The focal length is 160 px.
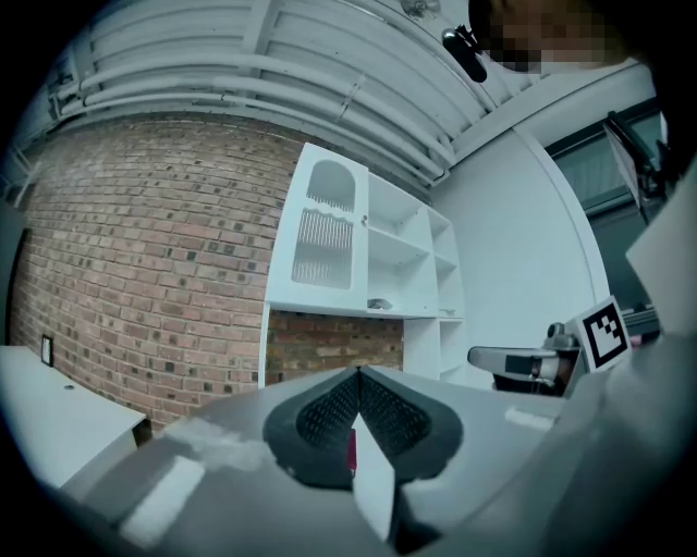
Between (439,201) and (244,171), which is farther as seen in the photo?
(439,201)

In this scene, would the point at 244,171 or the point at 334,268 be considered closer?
the point at 334,268

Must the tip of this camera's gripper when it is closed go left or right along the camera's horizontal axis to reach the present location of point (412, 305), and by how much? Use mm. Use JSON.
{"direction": "right", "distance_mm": 308}

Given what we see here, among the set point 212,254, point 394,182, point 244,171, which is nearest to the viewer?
point 212,254

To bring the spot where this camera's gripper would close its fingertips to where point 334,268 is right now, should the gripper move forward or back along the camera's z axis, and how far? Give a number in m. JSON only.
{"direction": "forward", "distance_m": 0.388}

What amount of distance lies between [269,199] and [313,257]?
540 mm

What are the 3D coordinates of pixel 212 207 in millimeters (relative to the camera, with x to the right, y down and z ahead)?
(-651, -355, 596)

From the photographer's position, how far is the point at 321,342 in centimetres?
72.8

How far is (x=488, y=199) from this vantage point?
3.274 ft

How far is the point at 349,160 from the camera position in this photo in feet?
2.026

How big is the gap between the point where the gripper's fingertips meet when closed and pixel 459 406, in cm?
7.0

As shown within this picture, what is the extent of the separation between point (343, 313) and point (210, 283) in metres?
0.562

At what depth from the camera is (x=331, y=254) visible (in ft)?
1.650

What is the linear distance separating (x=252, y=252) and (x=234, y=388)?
58.4 cm

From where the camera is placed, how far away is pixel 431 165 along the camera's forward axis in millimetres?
1109

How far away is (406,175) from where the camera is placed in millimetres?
1364

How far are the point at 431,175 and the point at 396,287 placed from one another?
3.851ft

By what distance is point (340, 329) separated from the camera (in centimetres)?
78.3

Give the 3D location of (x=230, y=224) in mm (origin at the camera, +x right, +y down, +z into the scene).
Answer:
(-554, -266, 630)

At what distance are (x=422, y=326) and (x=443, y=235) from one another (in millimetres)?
648

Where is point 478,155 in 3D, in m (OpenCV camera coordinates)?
(1.174, -1.184, 1.058)

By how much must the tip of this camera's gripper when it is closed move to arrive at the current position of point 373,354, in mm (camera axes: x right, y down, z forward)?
(108, 333, 730)

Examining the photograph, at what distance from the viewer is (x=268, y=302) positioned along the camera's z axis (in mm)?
387

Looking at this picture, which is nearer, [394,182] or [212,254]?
[212,254]

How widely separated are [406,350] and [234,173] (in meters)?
1.328

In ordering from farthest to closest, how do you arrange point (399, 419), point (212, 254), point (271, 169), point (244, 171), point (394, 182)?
point (394, 182) → point (271, 169) → point (244, 171) → point (212, 254) → point (399, 419)

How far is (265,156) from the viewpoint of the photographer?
2.516 feet
